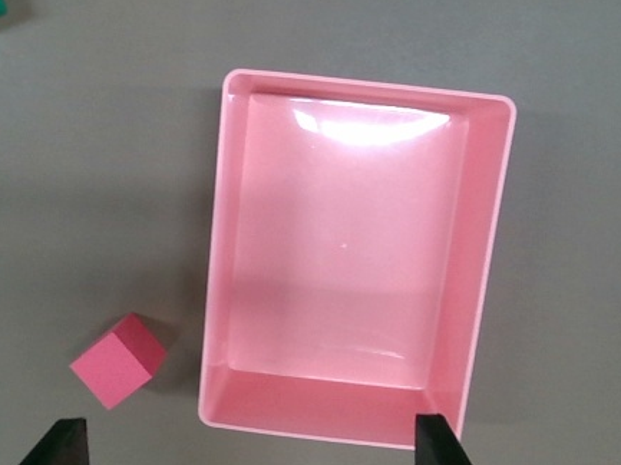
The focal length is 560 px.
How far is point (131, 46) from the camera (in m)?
0.551
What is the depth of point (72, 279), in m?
0.599
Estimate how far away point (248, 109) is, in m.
0.554
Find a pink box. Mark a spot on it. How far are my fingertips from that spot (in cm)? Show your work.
Where the fingertips would meet: at (252, 425), depth ≈ 16.4 cm
Pink box: at (121, 363), depth ≈ 54.6 cm
Ahead = object depth − fingertip depth = 54.6 − 16.4 = 38.2 cm
Right of the fingertips ≈ -15.5 cm
Down from the fingertips ≈ 7.9 cm
Distance = √(ahead² + right² + down²) = √(38.2² + (-15.5)² + 7.9²) = 42.0 cm
